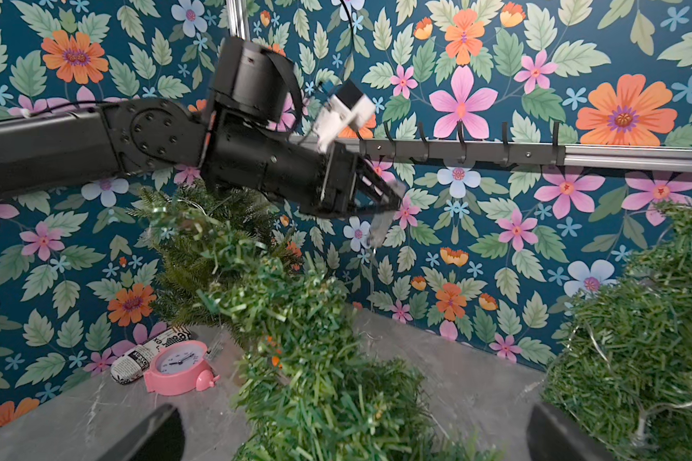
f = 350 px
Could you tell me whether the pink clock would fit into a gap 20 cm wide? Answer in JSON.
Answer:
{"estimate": true}
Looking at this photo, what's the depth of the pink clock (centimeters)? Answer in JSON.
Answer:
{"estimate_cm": 68.3}
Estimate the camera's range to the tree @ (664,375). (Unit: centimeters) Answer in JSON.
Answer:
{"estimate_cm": 27.5}
